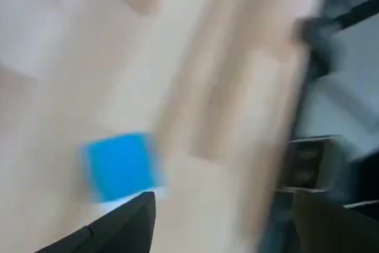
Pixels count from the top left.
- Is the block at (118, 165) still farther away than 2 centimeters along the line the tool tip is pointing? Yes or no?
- Yes
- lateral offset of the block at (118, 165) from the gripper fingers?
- Left by 0.055 meters
